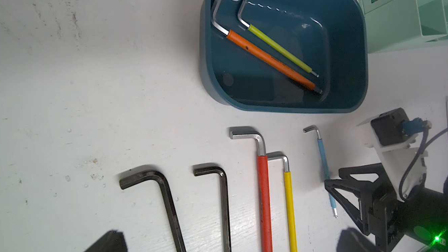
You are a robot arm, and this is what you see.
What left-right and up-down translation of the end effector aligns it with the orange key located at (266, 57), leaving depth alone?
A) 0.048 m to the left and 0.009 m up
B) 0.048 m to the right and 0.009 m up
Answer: B
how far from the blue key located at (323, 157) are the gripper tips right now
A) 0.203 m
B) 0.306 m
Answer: B
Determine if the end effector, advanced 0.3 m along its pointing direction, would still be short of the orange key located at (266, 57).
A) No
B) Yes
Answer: A
